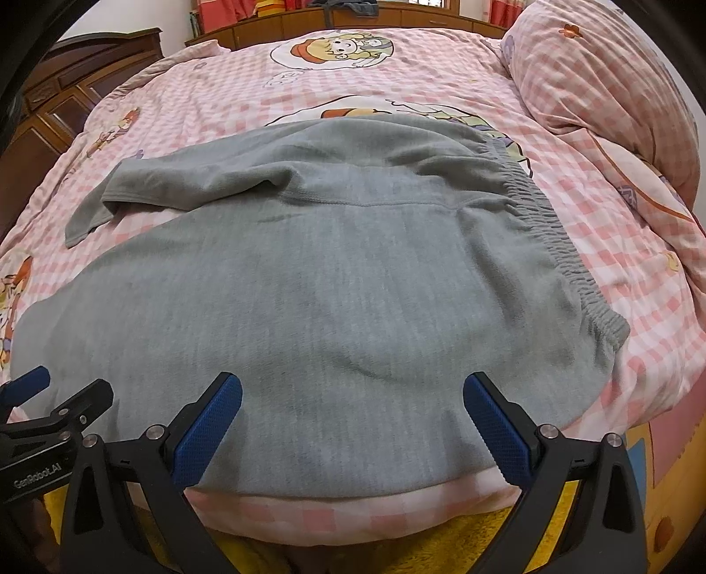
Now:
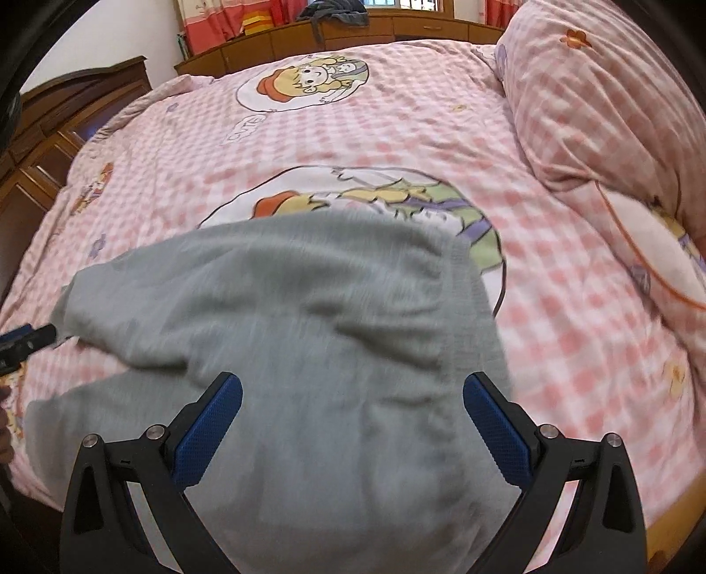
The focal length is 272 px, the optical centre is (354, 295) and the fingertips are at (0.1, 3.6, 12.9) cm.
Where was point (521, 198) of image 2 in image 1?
[531, 131]
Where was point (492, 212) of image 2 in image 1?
[511, 136]
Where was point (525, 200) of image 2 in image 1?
[534, 133]
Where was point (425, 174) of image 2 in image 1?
[458, 109]
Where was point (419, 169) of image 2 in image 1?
[453, 107]
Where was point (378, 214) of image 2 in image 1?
[434, 120]
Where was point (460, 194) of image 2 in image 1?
[486, 123]
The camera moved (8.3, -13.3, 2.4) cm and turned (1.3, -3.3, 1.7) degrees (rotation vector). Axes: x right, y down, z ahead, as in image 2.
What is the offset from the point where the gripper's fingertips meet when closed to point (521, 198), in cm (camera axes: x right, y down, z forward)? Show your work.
Same point in image 1: (531, 131)
Lens distortion: too large to triangulate
Estimated depth: about 24.8 cm
Right of the camera: about 18.8 cm
Down from the camera: about -10.9 cm
From the fingertips = (right, down, depth) - fingertips = (18.8, -10.9, 24.8) - (0.1, 3.6, 12.9) = (18.7, -14.5, 11.9) cm
Between the fingers? no
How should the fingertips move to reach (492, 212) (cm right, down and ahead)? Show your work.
Same point in image 1: (511, 136)
Lens distortion: too large to triangulate
Estimated depth: about 24.9 cm
Right of the camera: about 14.6 cm
Down from the camera: about -8.7 cm
From the fingertips = (right, down, depth) - fingertips = (14.6, -8.7, 24.9) - (0.1, 3.6, 12.9) = (14.5, -12.3, 12.0) cm
Between the fingers? no
